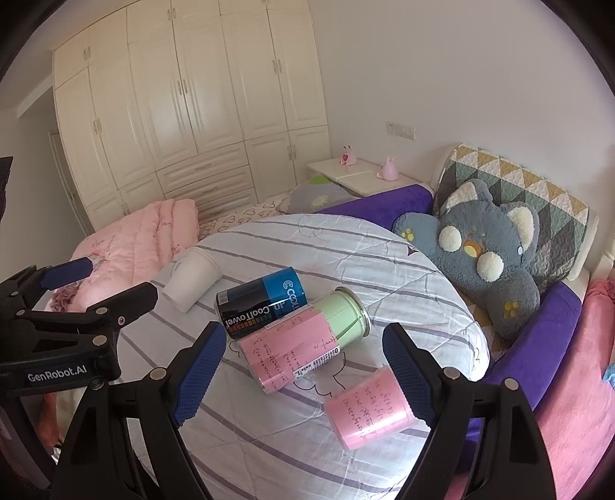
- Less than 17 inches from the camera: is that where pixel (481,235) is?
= nope
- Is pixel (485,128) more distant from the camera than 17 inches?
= yep
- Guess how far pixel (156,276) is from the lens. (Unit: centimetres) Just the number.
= 44.0
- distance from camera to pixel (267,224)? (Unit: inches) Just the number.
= 21.2
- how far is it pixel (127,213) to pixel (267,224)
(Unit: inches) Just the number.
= 74.7
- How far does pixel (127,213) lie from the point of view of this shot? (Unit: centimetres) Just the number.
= 165.5
